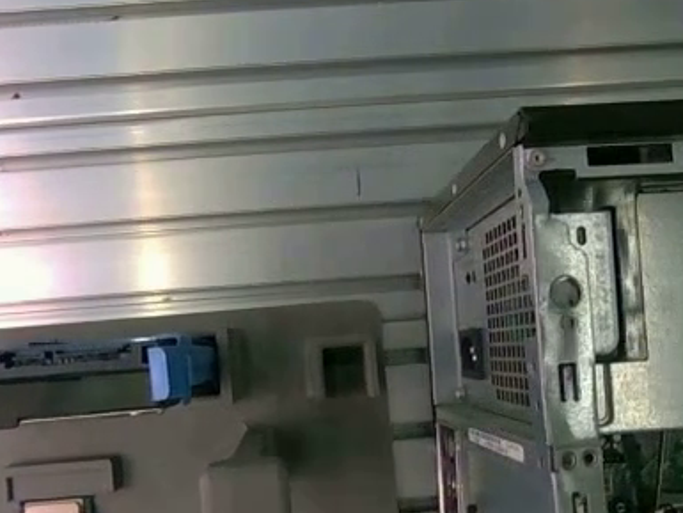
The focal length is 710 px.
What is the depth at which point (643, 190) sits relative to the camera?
9.04 inches

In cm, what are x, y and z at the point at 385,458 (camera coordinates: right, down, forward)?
(2.3, 10.7, 36.6)

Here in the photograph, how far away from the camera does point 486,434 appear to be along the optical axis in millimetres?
269

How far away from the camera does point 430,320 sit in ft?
1.23

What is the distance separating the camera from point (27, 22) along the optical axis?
0.39 m

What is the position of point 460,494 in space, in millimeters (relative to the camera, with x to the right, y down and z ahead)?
(53, 107, 311)

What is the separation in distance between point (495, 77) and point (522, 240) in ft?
0.68

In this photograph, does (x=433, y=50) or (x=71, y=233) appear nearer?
(x=71, y=233)

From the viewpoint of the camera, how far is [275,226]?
384 millimetres

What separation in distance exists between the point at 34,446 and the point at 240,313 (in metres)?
0.13

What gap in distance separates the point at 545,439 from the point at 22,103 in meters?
0.33

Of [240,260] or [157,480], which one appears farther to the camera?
[240,260]

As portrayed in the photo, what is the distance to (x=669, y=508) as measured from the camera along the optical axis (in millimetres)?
356

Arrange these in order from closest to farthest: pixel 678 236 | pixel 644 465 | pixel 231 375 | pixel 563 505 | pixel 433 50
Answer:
pixel 563 505, pixel 678 236, pixel 231 375, pixel 644 465, pixel 433 50

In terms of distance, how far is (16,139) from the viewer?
38.1 cm

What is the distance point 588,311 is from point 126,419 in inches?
9.55

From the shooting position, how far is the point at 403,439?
1.223 ft

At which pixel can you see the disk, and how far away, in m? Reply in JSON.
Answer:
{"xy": [9, 384], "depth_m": 0.213}
